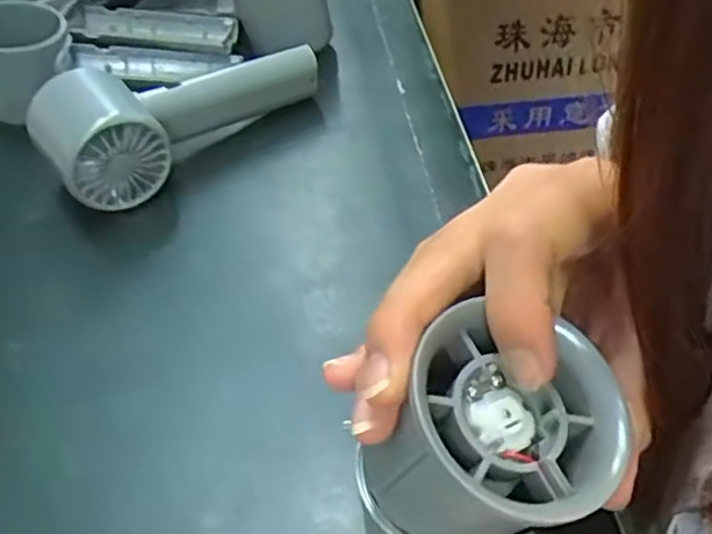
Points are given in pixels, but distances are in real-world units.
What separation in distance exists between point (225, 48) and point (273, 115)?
2.59 inches

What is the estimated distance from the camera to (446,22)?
0.54 m

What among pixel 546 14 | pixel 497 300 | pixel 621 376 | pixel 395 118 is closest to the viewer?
pixel 497 300

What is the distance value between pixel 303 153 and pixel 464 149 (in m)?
0.09

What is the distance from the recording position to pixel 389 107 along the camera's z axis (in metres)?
0.43

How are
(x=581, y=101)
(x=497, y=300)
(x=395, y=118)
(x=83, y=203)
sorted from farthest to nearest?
1. (x=581, y=101)
2. (x=395, y=118)
3. (x=83, y=203)
4. (x=497, y=300)

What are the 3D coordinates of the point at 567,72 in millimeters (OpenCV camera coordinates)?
(175, -161, 583)

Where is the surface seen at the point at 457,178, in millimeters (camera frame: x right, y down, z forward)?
(54, -48, 376)

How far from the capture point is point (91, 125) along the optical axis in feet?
1.11

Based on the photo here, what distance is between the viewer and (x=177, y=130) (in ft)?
1.24

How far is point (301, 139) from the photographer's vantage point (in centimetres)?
40.7

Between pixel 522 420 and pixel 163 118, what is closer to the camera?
pixel 522 420

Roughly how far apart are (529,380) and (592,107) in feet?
1.64

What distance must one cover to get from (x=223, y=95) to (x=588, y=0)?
1.040ft

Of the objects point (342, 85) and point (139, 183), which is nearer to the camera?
point (139, 183)

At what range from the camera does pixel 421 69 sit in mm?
449

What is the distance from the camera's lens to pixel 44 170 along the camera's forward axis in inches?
14.40

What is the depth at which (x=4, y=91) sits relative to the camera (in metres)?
0.41

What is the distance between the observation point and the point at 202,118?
385 mm

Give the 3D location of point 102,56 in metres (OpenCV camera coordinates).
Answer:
(-0.154, -0.128, 0.428)

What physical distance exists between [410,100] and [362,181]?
0.248ft

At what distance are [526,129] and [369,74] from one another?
235 mm

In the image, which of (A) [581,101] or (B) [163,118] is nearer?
(B) [163,118]
